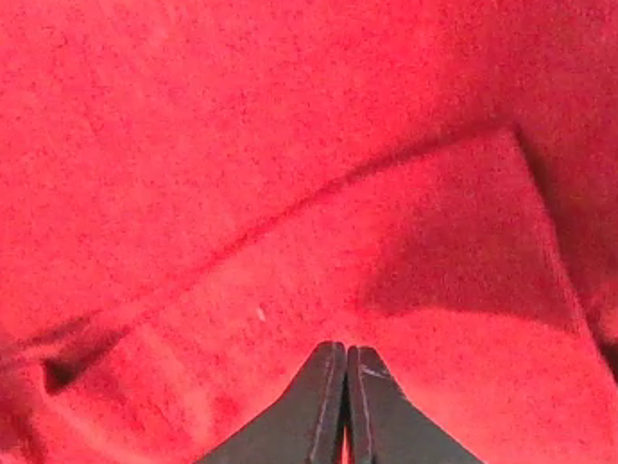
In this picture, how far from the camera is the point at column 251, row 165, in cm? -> 15.0 cm from the camera.
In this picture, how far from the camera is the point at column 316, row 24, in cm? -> 13.1 cm from the camera.
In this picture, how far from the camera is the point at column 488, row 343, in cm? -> 15.5 cm from the camera.
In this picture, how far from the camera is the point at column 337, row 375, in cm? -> 12.6 cm from the camera.
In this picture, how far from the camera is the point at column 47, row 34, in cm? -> 14.2 cm from the camera.
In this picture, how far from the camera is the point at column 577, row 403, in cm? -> 15.5 cm from the camera.
